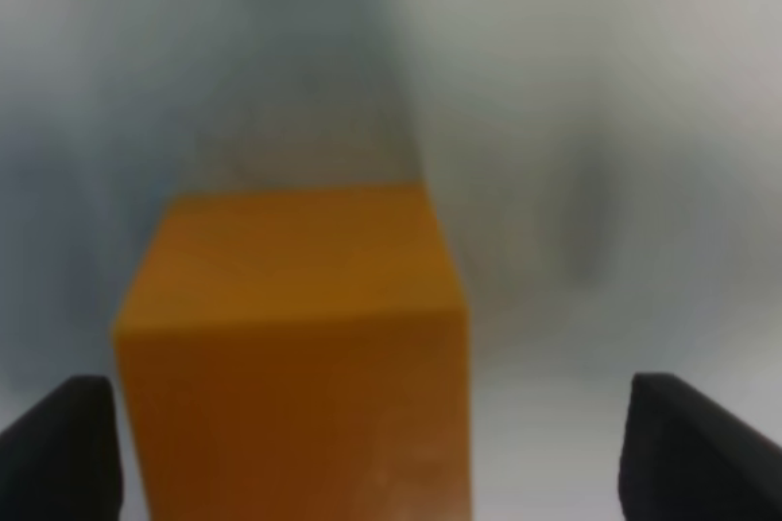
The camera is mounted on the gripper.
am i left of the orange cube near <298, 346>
No.
